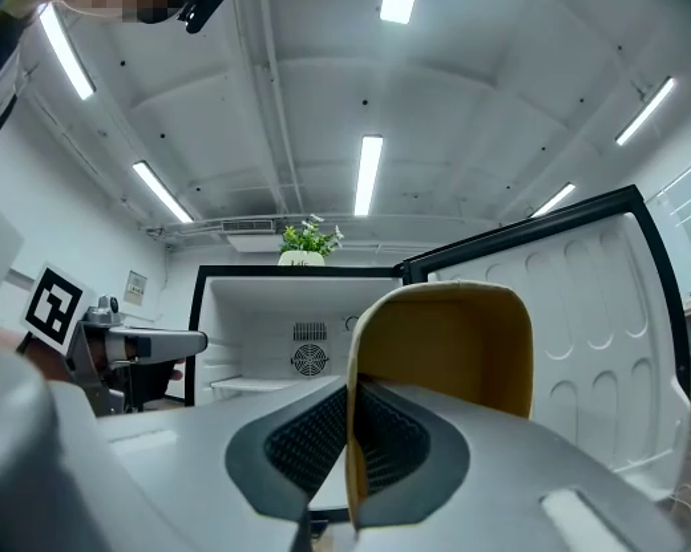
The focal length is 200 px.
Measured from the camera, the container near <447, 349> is 0.4 feet away.
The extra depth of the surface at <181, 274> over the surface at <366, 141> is 6.7 feet.
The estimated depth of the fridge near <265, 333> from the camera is 1.7 feet.
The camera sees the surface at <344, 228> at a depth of 13.2 feet.
